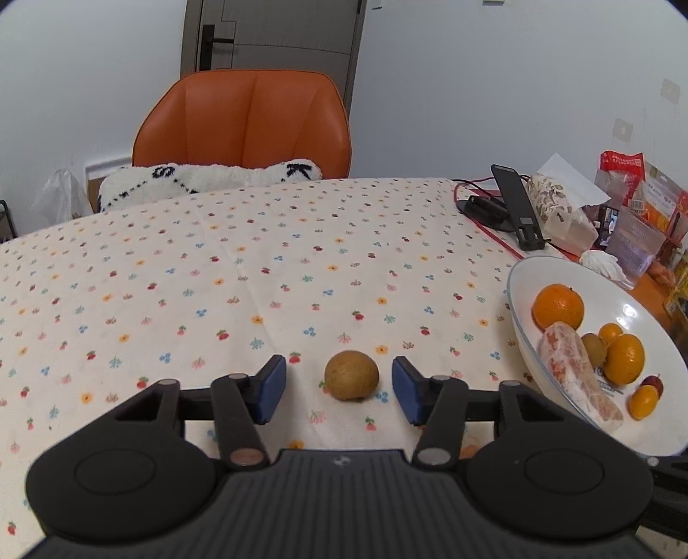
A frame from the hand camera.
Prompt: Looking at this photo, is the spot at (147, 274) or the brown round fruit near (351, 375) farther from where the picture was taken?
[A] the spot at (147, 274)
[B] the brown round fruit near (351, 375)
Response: [A] the spot at (147, 274)

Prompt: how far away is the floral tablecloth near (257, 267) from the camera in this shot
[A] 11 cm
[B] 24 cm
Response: [B] 24 cm

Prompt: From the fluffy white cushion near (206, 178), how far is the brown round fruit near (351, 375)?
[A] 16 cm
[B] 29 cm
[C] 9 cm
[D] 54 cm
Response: [D] 54 cm

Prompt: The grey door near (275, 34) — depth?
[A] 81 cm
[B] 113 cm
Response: [B] 113 cm

